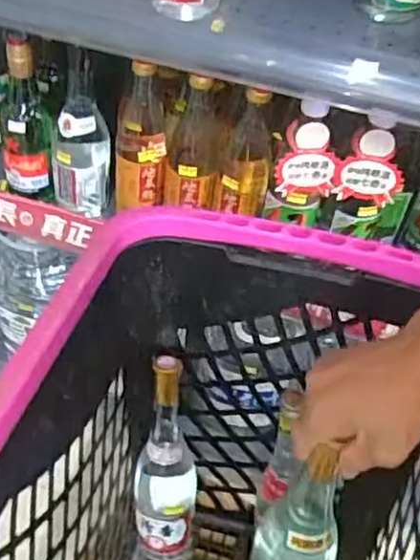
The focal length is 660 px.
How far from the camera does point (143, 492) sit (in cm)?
82.7

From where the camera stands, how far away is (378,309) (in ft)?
2.214

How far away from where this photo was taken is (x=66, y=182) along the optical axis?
0.828m

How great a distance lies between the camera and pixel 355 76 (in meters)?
0.581

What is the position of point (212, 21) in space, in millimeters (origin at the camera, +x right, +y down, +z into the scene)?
(3, -243, 587)

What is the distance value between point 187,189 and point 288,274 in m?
0.171

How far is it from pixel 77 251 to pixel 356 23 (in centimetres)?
47.4

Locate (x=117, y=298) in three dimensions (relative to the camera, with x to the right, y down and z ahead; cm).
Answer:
(-10.5, 1.7, 74.4)

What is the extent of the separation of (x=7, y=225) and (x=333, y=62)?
51.5 cm

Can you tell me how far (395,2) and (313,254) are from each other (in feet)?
0.846

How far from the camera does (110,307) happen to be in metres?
0.747

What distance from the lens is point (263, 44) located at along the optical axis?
58.7cm

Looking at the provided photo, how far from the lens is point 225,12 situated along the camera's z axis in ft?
1.935

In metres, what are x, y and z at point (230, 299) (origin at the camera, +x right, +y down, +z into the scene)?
(0.021, 0.018, 0.724)

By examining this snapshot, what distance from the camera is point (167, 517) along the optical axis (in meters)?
0.829

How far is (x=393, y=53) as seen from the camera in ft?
1.900
